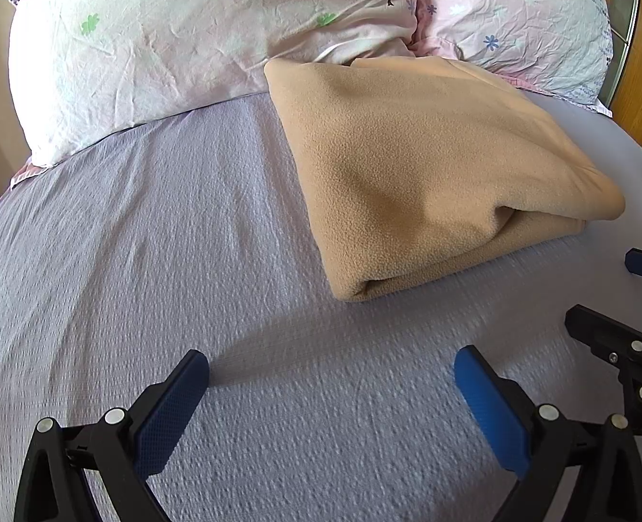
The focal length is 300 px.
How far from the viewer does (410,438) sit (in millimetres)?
112

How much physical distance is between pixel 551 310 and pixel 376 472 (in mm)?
144

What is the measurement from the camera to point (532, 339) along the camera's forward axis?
0.136 metres

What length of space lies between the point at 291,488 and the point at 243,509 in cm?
2.5

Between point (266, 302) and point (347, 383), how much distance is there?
0.059 m

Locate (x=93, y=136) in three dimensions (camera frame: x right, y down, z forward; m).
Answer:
(-0.275, -0.153, 0.255)

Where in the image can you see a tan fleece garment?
[430,171]

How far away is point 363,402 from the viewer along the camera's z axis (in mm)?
123

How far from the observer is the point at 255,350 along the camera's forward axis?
0.138m

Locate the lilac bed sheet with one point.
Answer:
(141, 267)

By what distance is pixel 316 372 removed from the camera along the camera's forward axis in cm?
13.1

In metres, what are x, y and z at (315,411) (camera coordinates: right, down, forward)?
(-0.003, 0.068, 0.121)

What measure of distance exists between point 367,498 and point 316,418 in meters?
0.045

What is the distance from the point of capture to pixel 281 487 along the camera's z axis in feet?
0.327

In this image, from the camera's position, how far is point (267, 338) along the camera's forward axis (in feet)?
0.462

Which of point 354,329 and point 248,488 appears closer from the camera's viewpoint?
point 248,488

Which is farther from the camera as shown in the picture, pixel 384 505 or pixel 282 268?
pixel 282 268

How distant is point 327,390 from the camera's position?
0.416 ft
